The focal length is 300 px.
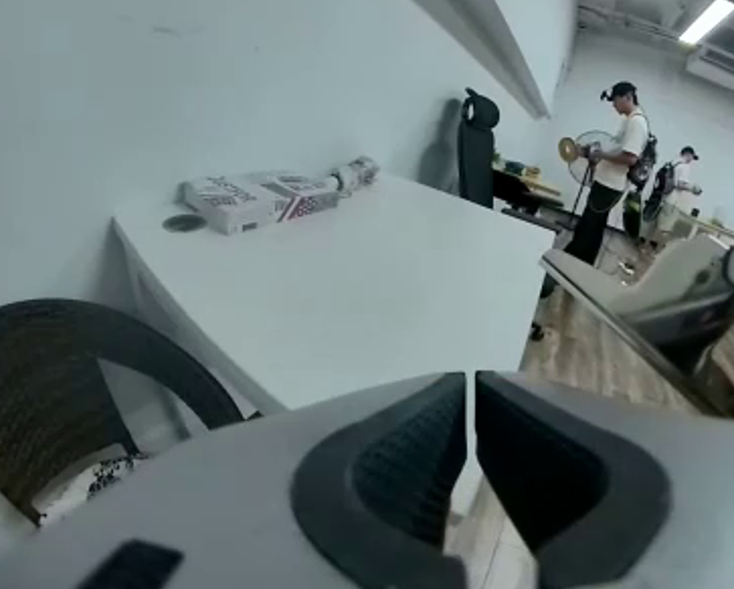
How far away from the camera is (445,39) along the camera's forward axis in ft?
2.938

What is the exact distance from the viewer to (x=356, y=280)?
1.411ft

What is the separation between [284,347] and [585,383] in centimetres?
151.7

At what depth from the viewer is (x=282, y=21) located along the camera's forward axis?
1.556 ft

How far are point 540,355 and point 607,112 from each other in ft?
14.256

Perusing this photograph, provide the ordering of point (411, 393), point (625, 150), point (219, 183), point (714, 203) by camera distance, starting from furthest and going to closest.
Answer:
1. point (714, 203)
2. point (625, 150)
3. point (219, 183)
4. point (411, 393)

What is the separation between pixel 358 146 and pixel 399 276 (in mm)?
589

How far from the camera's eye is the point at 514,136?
259.1 cm

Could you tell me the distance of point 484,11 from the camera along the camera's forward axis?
2.750 feet

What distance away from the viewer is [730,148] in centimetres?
207.5

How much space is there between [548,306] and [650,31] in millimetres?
4404

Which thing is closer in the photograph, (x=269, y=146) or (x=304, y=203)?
(x=304, y=203)

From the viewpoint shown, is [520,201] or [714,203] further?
[714,203]

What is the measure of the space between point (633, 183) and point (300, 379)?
8.097 feet

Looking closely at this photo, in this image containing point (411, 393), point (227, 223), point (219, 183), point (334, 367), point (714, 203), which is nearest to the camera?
point (411, 393)

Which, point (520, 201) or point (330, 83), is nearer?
point (330, 83)

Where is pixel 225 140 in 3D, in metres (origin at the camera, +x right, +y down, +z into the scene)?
(-0.291, -0.278, 0.553)

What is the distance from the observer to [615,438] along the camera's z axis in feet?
0.178

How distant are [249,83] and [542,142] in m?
4.801

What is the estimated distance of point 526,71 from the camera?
5.064 feet

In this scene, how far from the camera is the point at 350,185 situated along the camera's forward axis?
0.737 m

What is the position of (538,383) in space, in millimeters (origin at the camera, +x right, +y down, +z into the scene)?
(54, 32, 91)

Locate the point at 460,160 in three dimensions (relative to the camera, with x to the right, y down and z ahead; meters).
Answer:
(0.364, -0.543, 1.125)
